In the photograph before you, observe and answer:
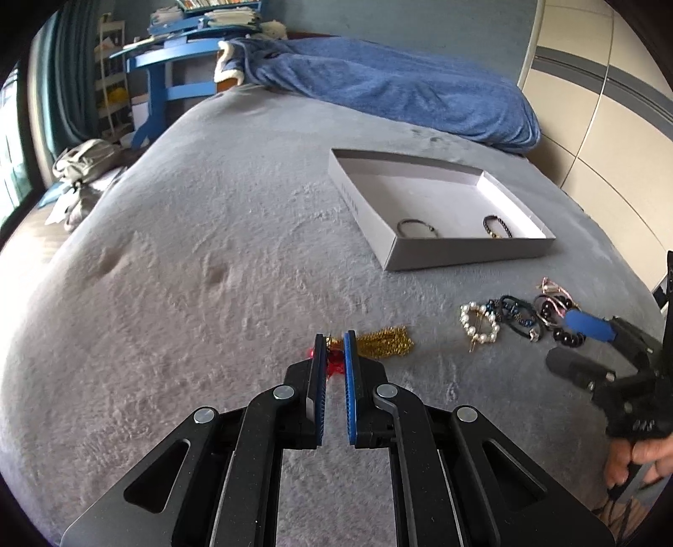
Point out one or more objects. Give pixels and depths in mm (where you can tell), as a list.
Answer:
- shallow white box (389, 242): 194 mm
- pearl ring bracelet (480, 323)
- blue blanket (400, 88): 770 mm
- blue desk (155, 90): 1031 mm

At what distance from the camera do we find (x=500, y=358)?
169 millimetres

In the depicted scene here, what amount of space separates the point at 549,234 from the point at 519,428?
29.6 centimetres

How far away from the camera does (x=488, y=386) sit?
5.98 inches

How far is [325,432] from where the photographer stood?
121mm

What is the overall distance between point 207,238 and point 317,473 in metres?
0.197

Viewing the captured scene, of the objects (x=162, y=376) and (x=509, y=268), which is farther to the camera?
(x=509, y=268)

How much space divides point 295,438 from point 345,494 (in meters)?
0.073

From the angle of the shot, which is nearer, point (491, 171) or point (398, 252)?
point (398, 252)

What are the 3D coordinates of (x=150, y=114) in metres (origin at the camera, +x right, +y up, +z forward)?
(-1.210, 1.061, 1.097)

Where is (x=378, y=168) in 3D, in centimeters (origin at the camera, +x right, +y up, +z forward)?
(5.9, 15.4, 34.1)

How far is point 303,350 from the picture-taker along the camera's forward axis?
15.4 cm

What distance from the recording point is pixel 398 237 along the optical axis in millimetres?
185

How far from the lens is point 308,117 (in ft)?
1.801

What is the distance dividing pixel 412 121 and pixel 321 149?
660 mm

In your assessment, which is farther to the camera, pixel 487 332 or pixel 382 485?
pixel 487 332

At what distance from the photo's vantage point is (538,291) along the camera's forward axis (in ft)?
0.780

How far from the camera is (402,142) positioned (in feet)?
1.688
